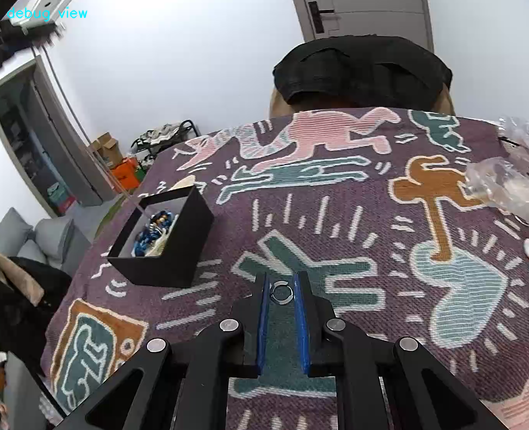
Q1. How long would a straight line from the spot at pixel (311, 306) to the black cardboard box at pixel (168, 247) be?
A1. Roughly 0.184 m in a straight line.

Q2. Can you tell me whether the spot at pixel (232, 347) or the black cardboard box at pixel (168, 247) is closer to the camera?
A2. The spot at pixel (232, 347) is closer.

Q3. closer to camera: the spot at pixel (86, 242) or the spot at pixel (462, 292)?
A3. The spot at pixel (462, 292), I think.

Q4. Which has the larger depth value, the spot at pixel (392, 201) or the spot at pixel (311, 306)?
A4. The spot at pixel (392, 201) lies farther out.

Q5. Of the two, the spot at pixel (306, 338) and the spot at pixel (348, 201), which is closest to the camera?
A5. The spot at pixel (306, 338), I think.

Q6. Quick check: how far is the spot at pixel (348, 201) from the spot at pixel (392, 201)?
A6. Around 0.055 m, point to point.

